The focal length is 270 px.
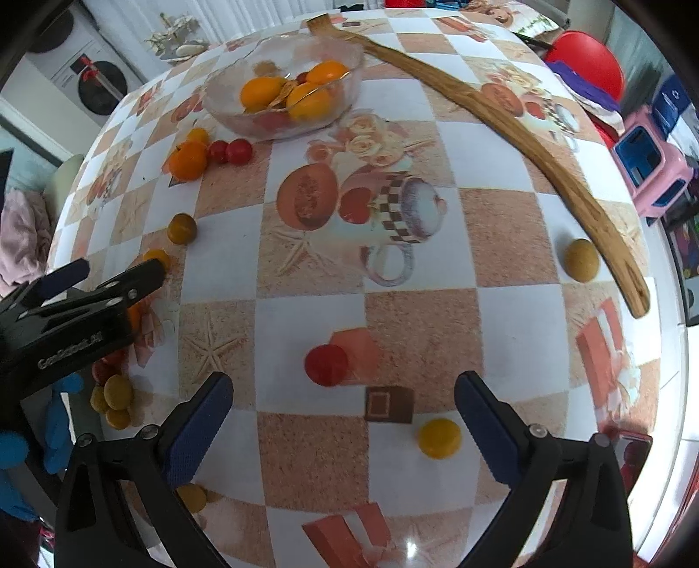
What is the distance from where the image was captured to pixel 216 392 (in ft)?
0.304

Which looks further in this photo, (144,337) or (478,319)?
(144,337)

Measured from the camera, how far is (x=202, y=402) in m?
0.082

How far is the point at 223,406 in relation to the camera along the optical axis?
9.8cm

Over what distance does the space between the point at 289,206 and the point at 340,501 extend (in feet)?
0.606

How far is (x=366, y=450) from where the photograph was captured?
12.8cm

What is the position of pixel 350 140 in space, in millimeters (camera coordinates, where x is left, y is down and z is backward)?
(-6, -113, -170)

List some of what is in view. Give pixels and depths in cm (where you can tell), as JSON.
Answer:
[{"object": "red tomato", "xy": [327, 365], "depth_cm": 13.8}, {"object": "olive fruit", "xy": [580, 259]}, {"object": "long wooden stick", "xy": [503, 131], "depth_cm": 14.6}, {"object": "glass bowl", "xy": [350, 61]}, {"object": "yellow fruit", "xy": [439, 437], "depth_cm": 11.2}]

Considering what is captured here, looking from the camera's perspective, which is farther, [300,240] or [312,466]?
[300,240]

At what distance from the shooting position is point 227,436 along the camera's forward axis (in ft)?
0.461

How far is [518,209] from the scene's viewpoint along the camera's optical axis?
142 mm

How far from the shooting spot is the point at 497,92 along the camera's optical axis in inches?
6.44

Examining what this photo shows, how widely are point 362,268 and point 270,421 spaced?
0.102 meters

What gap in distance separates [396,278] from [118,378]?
0.709ft

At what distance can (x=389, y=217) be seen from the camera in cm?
15.2

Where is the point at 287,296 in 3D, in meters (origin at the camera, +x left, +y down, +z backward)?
(0.032, -0.001, -0.152)

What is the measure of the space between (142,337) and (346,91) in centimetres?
23.5
